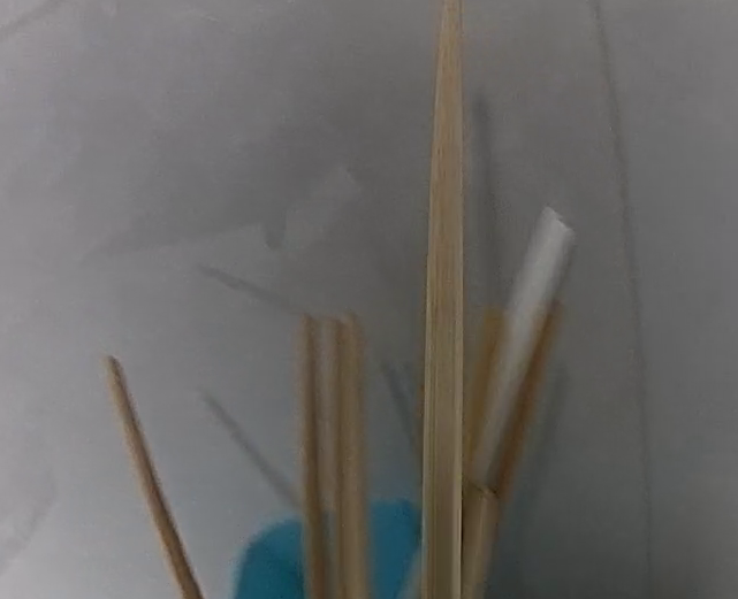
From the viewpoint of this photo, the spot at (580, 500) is 24.9 centimetres away.
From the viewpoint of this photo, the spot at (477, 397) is 19.1 centimetres away.
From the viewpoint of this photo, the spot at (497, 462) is 18.6 centimetres away.
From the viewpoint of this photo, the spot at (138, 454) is 30.2 centimetres away.
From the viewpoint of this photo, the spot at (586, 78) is 17.7 centimetres away.
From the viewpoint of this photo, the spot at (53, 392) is 30.3 centimetres away.
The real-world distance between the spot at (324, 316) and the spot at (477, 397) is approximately 7.0 centimetres.
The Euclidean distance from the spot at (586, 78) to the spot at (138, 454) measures 23.9 centimetres.
